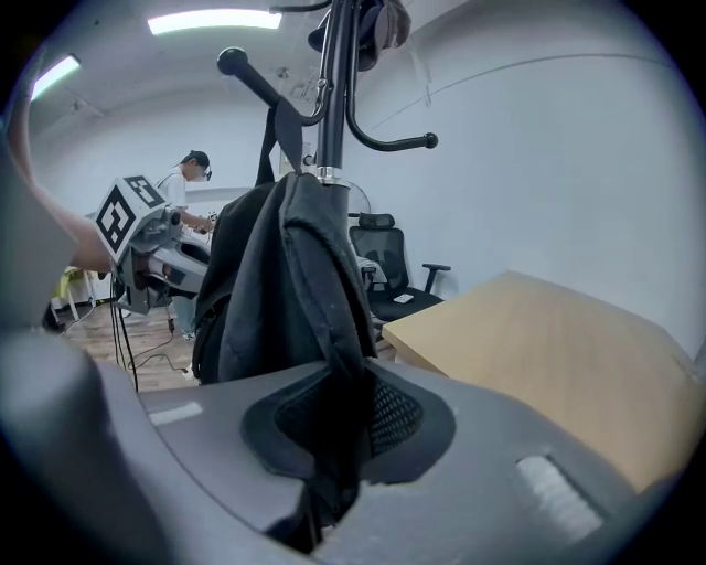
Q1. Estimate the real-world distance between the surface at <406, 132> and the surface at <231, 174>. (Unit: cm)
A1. about 218cm

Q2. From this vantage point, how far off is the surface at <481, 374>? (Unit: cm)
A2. about 18cm

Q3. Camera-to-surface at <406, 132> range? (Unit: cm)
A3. about 120cm

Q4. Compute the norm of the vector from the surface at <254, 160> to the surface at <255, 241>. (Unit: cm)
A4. about 264cm

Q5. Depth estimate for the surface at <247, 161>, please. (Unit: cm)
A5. about 176cm

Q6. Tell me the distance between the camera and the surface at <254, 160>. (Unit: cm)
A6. about 180cm

